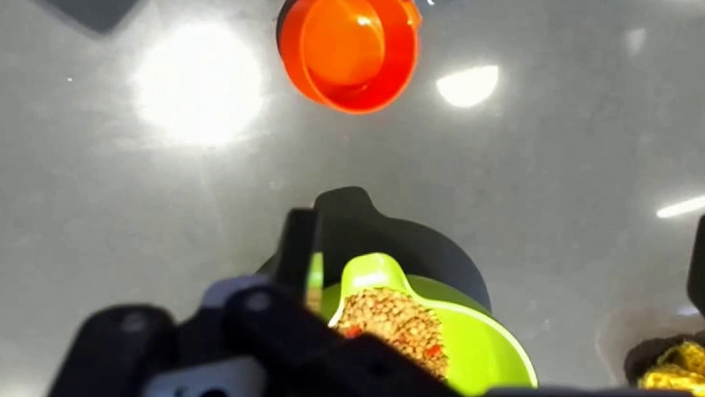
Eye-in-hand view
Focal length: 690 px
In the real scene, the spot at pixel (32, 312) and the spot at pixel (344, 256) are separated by 7.7 in, point to point.
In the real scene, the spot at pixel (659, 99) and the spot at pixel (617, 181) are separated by 2.5 in, point to point.
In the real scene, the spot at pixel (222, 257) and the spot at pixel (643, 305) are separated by 12.9 in, point to point.
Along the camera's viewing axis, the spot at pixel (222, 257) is 17.8 in out.
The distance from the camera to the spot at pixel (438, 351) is 19.4 in.
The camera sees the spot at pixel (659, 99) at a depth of 18.9 in.
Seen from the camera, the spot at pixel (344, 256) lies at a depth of 18.5 in.
